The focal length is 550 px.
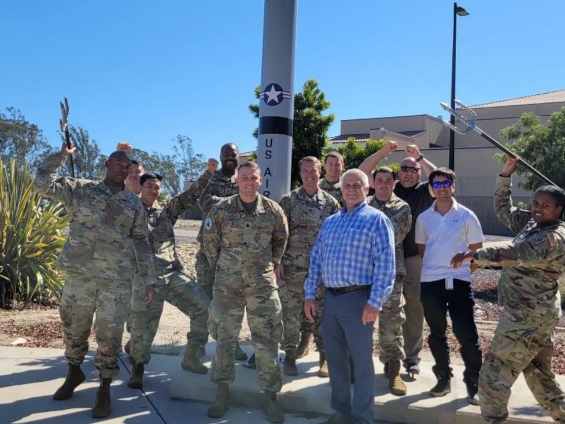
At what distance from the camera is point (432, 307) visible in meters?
4.38

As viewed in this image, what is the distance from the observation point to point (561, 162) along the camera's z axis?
1148 centimetres

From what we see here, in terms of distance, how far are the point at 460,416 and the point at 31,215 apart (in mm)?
7304

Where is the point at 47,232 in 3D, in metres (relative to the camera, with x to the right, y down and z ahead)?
(-3.83, 0.34, 9.01)

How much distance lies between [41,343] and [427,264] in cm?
451

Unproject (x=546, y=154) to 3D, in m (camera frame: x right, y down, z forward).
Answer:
(5.67, -1.23, 11.85)

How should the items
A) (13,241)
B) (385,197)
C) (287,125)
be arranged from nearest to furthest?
(385,197) → (287,125) → (13,241)

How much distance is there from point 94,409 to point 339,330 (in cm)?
195

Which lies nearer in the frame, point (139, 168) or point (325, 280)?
point (325, 280)

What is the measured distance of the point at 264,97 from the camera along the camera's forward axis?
6.24 metres

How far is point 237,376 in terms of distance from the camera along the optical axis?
479cm

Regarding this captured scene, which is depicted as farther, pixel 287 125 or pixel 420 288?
pixel 287 125

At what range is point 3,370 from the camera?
5.17 metres

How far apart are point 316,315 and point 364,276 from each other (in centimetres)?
121

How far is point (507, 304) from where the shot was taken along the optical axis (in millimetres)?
3607

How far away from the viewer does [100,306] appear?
4.35m

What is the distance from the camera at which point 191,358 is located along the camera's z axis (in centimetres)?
494

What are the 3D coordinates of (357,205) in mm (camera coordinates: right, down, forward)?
(534, -50, 3958)

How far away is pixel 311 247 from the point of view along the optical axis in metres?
4.93

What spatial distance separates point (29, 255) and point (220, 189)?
4629mm

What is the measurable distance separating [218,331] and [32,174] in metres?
8.72

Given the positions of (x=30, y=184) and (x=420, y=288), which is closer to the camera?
(x=420, y=288)

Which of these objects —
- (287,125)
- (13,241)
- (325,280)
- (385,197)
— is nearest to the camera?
(325,280)
